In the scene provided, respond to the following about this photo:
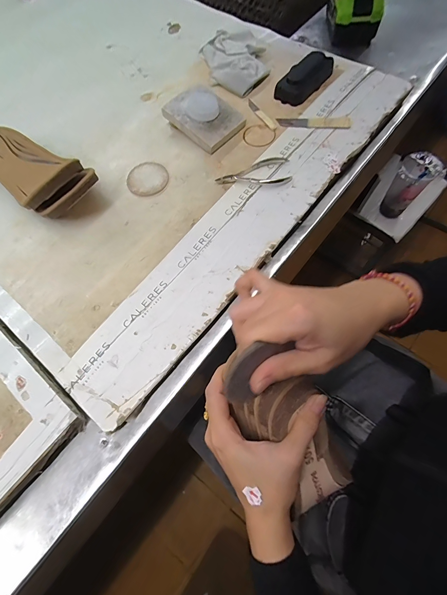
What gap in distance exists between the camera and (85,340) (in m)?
0.335

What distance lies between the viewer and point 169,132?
0.447m

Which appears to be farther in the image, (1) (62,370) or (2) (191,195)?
(2) (191,195)

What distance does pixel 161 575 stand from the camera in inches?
34.56

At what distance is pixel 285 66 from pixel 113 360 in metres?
0.539

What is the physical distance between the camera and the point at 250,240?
0.369 meters

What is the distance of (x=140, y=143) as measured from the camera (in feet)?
1.449

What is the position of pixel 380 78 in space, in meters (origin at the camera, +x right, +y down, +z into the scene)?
(0.249, -0.348, 0.462)

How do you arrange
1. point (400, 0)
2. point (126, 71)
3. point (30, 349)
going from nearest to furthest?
point (30, 349), point (126, 71), point (400, 0)

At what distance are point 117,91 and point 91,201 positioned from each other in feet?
0.748

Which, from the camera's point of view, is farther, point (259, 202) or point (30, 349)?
point (259, 202)

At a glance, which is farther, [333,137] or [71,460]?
[333,137]

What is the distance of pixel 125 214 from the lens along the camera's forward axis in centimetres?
39.6

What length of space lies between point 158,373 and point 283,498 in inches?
6.50

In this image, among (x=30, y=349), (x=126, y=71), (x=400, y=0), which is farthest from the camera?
(x=400, y=0)

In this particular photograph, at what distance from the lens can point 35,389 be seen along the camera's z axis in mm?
311

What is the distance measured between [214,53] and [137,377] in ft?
1.801

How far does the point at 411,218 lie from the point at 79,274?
0.923m

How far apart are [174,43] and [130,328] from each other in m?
0.537

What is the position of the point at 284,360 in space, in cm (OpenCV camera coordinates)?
(4.4, 4.6, 21.2)

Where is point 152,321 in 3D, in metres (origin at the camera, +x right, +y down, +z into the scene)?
(-0.082, 0.028, 0.336)

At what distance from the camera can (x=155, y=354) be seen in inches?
12.74

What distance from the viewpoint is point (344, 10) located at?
18.71 inches
